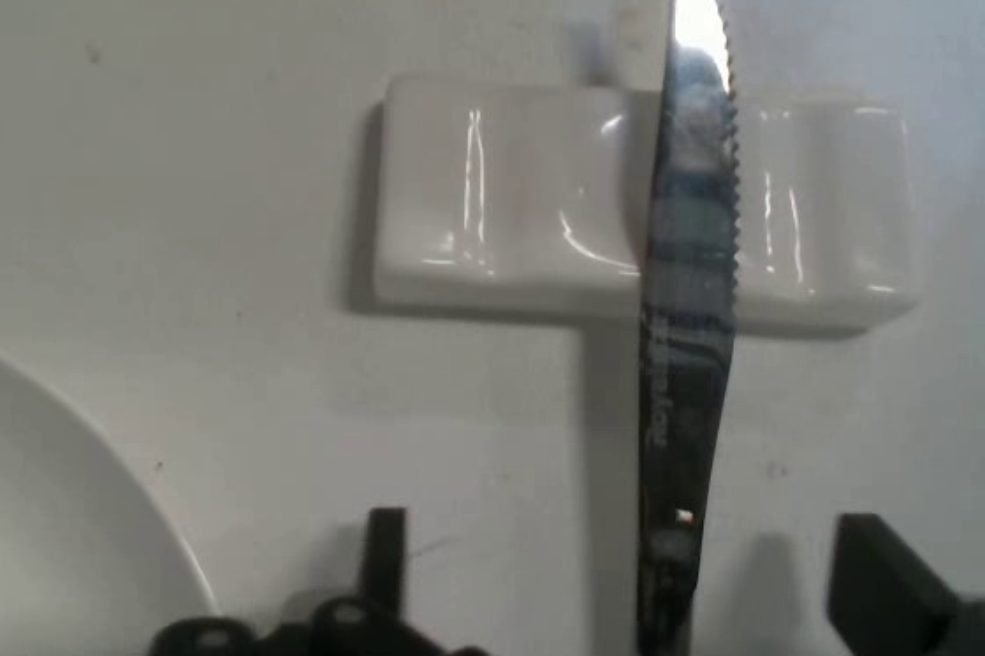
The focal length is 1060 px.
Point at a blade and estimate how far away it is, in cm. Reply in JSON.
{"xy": [693, 213], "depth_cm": 20.2}
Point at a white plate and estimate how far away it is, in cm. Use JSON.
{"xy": [21, 565], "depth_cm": 19.9}
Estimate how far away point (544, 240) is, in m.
0.202
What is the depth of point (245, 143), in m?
0.220
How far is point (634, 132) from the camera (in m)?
0.207
